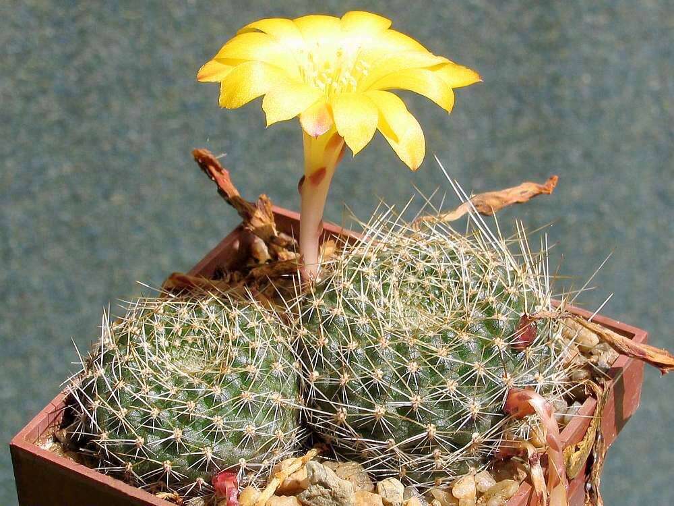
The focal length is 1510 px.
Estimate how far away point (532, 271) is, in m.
0.20
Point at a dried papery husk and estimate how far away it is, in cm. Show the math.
Location: (495, 201)
Edges: (413, 224), (556, 182)
Size in pixels = √((556 − 413)² + (224 − 182)²) = 149 px
Actual size ≈ 2.2 cm
Depth = focal length × actual size / size in pixels = 1510 × 2.2 / 149 = 22.3 cm
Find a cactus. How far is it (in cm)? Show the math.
Location: (425, 346)
Edges: (326, 437), (528, 253)
Size in pixels = √((528 − 326)² + (437 − 253)²) = 273 px
Actual size ≈ 3.5 cm
Depth = focal length × actual size / size in pixels = 1510 × 3.5 / 273 = 19.4 cm
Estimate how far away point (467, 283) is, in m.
0.20
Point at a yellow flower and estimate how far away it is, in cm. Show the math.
Location: (337, 77)
Edges: (211, 59), (478, 79)
Size in pixels = √((478 − 211)² + (79 − 59)²) = 268 px
Actual size ≈ 3.3 cm
Depth = focal length × actual size / size in pixels = 1510 × 3.3 / 268 = 18.6 cm
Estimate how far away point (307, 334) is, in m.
0.20
